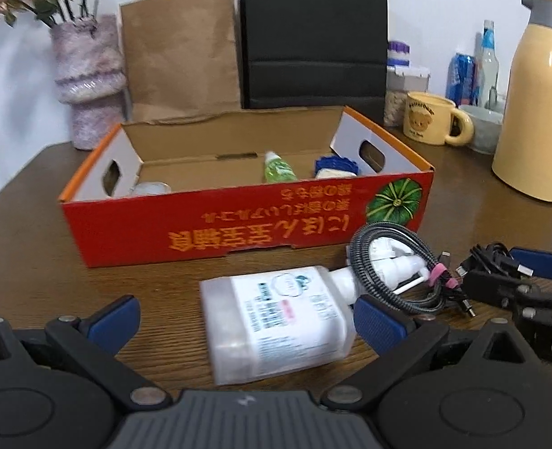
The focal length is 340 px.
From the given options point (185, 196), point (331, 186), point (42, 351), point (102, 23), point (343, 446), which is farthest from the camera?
point (102, 23)

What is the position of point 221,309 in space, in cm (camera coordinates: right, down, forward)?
(-3.0, 4.7, 18.1)

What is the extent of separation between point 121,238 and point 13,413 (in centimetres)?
22.9

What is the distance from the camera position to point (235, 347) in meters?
0.163

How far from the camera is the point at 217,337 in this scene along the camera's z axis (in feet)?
0.547

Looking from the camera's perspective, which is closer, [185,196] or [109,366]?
[109,366]

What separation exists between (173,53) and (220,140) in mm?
212

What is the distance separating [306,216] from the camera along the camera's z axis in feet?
0.908

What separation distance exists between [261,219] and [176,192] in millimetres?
71

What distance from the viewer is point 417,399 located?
5.7 cm

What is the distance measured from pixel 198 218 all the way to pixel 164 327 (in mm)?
88

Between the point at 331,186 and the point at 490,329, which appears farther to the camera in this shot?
the point at 331,186

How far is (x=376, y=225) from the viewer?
0.863 ft

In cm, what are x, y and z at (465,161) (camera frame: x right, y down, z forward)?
(31.7, -10.1, 49.0)

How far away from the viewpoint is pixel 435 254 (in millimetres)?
292

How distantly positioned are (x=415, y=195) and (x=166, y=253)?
0.743ft

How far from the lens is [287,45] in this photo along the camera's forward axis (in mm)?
498

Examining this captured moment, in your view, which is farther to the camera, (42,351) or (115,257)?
(115,257)

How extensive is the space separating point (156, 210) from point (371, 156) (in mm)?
261

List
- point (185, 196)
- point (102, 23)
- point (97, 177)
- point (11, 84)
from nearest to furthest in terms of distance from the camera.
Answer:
point (185, 196), point (97, 177), point (102, 23), point (11, 84)

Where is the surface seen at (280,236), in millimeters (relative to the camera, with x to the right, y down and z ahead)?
(4, 10, 284)

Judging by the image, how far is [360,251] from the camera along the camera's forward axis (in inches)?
9.06

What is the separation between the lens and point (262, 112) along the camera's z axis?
444 mm
